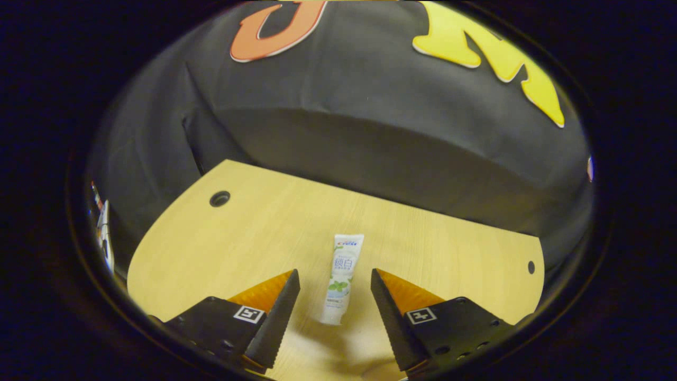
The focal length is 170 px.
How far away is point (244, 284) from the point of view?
0.645ft

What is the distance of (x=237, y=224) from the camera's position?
0.285m

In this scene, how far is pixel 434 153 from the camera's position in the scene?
0.230 meters

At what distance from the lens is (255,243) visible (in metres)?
0.260

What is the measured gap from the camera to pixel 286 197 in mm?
349

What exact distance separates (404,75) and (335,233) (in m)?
0.315

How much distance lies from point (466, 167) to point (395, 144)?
13.4 cm

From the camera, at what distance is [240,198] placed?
1.087 feet

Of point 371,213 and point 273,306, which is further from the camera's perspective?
point 371,213

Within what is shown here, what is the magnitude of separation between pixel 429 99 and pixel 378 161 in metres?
0.149

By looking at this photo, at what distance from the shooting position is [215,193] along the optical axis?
0.328 meters

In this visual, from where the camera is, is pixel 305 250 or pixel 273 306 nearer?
pixel 273 306

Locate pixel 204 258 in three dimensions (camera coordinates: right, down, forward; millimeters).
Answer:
(-246, 132, 213)

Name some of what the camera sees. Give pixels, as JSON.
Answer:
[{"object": "toothpaste", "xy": [342, 278]}]

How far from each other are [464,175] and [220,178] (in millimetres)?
564

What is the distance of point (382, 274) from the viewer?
12.6 centimetres

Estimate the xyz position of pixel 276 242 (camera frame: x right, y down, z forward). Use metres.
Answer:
(-0.110, 0.093, 0.270)

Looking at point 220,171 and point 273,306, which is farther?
point 220,171
